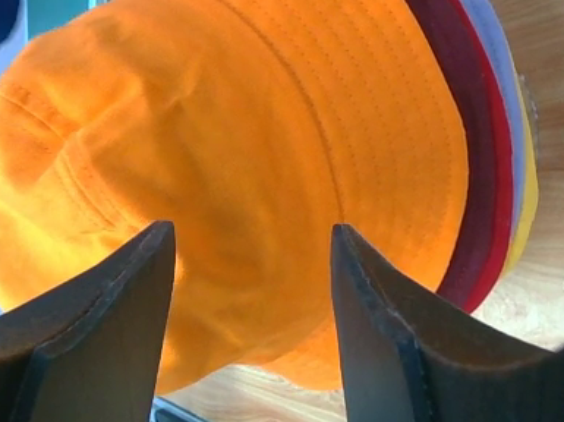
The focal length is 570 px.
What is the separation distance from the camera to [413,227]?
0.732 ft

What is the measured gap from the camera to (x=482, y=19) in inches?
9.25

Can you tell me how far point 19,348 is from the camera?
0.071m

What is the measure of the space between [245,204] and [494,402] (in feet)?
0.478

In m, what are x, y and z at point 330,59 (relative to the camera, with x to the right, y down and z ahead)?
(0.018, -0.055, 0.205)

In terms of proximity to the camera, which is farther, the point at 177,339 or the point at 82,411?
the point at 177,339

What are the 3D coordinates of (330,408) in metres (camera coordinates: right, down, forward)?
(0.041, 0.167, 0.500)

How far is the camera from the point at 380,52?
0.680 ft

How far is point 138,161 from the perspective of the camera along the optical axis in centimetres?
17.3

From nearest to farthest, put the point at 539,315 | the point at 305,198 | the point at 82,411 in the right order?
the point at 82,411
the point at 305,198
the point at 539,315

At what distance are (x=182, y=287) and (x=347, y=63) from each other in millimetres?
99

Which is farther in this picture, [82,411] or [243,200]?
[243,200]

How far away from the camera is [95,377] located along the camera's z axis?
87 millimetres

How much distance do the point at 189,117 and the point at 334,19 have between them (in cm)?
6.7

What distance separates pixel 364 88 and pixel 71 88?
102 millimetres

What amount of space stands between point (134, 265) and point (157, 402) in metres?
0.744

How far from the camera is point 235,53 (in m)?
0.197

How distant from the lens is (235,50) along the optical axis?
0.197 meters

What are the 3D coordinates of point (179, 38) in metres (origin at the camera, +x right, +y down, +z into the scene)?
(-0.036, -0.061, 0.196)

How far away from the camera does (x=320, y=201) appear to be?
0.204m

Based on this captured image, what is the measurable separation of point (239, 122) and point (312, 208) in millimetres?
41

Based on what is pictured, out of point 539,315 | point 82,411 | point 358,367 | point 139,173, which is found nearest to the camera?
point 82,411

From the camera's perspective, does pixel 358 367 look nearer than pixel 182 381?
Yes
